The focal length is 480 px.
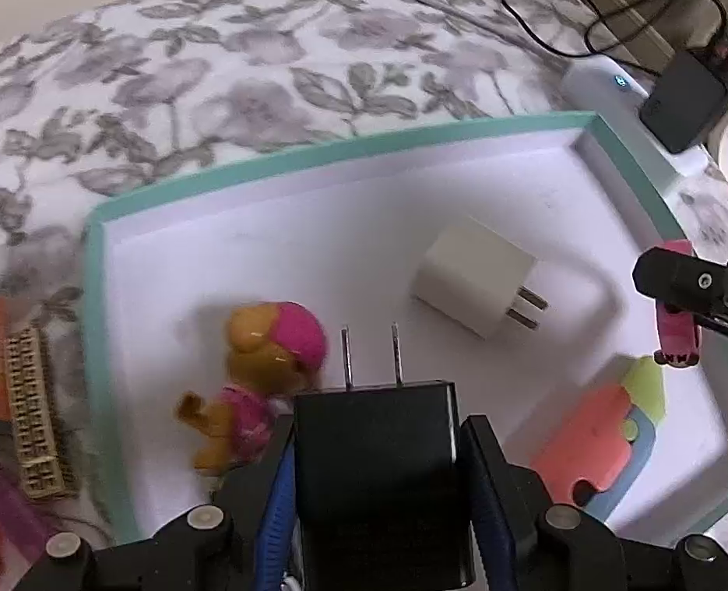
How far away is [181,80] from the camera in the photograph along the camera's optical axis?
0.928 ft

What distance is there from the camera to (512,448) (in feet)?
0.625

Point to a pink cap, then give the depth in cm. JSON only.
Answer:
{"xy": [300, 335], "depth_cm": 16.9}

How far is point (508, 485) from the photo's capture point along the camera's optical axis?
0.087 m

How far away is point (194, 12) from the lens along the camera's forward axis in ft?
1.073

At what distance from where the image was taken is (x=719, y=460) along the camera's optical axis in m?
0.190

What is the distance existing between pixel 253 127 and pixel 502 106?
0.160 meters

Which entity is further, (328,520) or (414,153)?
(414,153)

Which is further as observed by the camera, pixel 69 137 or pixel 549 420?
pixel 69 137

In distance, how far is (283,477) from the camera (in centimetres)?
9.7

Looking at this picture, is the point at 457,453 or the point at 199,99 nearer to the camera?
the point at 457,453

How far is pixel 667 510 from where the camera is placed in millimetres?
179

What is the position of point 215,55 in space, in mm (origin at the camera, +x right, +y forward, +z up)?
(-106, 297, 170)

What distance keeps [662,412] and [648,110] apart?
0.192m

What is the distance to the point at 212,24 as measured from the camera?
1.043 ft

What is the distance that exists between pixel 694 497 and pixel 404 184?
8.86 inches

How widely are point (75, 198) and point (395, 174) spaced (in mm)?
182

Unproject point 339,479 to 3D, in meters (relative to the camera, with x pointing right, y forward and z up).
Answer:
(-0.006, 0.102, -0.041)
